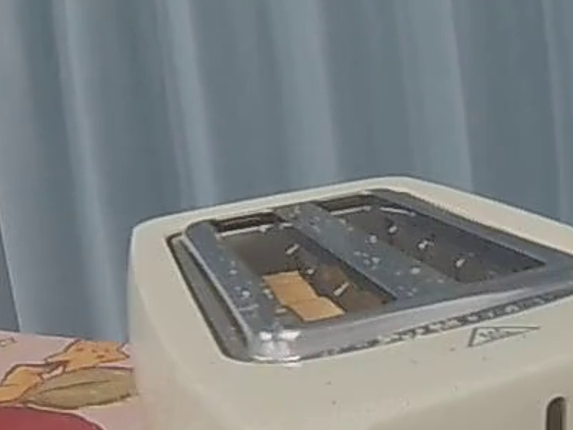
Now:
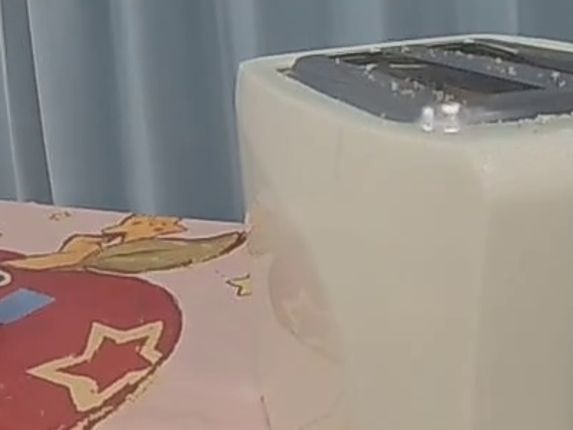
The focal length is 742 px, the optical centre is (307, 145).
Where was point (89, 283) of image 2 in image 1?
[27, 420]
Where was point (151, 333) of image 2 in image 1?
out of view
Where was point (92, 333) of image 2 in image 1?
out of view
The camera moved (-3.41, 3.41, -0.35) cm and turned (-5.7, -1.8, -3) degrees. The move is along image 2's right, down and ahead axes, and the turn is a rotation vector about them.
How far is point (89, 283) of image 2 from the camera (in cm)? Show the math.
Match in image 1: (27, 420)
Lens distortion: too large to triangulate
Depth ≈ 49.3 cm
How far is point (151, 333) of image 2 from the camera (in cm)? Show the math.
Match in image 1: out of view, so can't triangulate
Depth ≈ 41.1 cm
